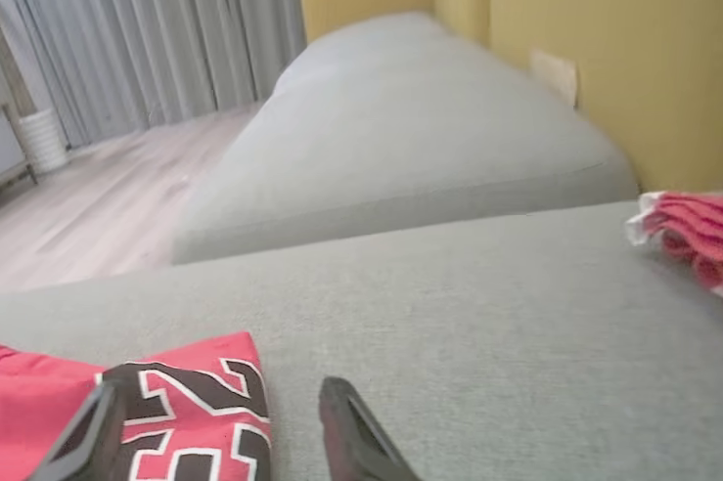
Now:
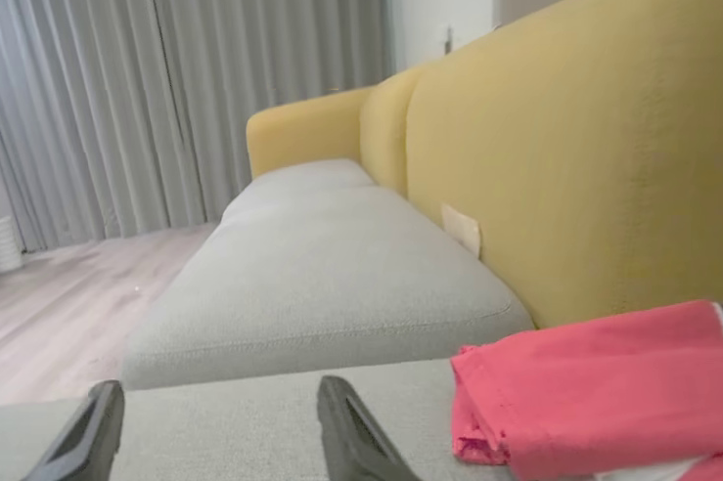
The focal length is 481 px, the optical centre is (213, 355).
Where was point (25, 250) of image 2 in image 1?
[69, 146]
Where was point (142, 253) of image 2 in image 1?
[188, 141]
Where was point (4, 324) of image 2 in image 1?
[55, 222]
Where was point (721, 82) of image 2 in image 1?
out of view
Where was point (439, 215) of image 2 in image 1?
[528, 65]
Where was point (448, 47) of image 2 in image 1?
out of view
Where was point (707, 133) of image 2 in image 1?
out of view
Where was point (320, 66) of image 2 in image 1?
out of view
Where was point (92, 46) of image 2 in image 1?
out of view
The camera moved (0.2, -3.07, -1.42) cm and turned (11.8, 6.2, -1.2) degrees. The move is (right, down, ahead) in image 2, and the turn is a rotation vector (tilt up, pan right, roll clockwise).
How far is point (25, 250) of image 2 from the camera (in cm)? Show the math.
Match in image 1: (69, 146)
Lens distortion: small
Without the rotation = (69, 146) rotated by (-11.8, -6.2, 1.2) degrees = (25, 247)
Shift in y = 247 - 250 = -3 px, too small to triangulate
Depth ~ 418.1 cm
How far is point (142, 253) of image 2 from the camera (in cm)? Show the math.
Match in image 1: (188, 141)
Lens distortion: small
Without the rotation = (188, 141) rotated by (-11.8, -6.2, 1.2) degrees = (142, 249)
Shift in y = 249 - 253 = -4 px, too small to triangulate
Depth ~ 310.9 cm
